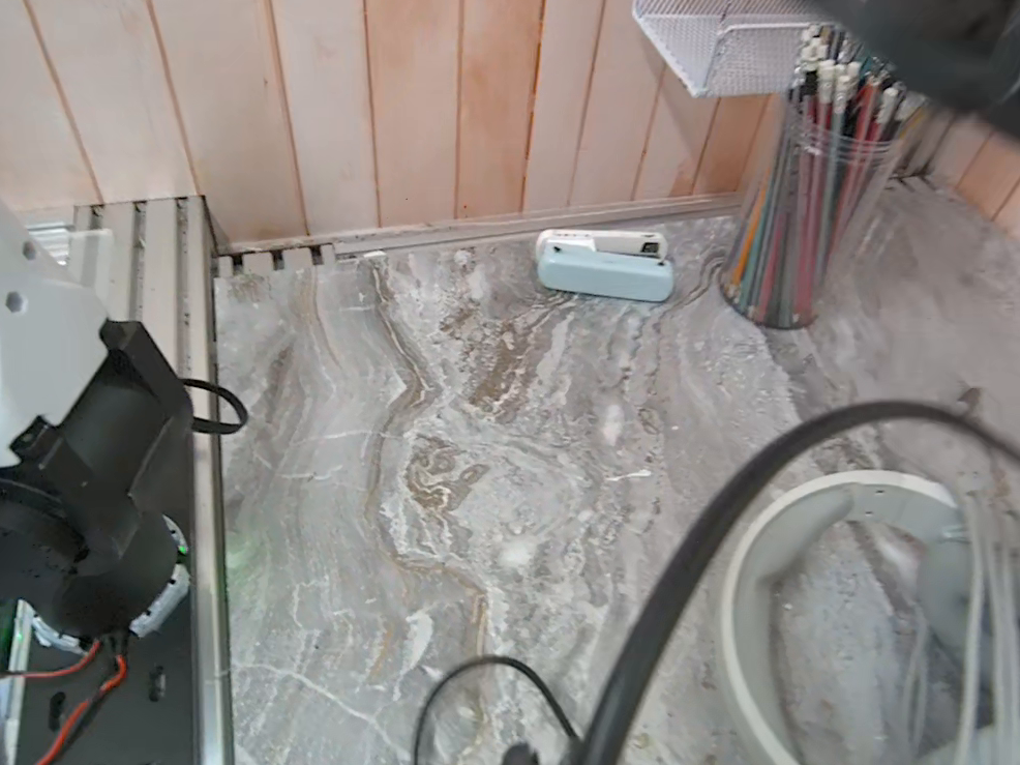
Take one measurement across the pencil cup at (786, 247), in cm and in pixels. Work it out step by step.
Physical span ≈ 14.3 cm
Endpoints: (753, 320), (840, 133)
Span in pixels = √((840 − 753)² + (320 − 133)²) = 206 px
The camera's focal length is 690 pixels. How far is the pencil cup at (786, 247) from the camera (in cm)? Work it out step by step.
Distance from the camera = focal length × physical span ÷ span in pixels = 690 × 14.3 ÷ 206 = 47.9 cm
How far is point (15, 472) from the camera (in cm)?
22.8
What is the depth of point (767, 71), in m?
0.474
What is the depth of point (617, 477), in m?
0.432
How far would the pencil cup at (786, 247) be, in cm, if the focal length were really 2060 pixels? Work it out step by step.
Distance from the camera = focal length × physical span ÷ span in pixels = 2060 × 14.3 ÷ 206 = 143.0 cm
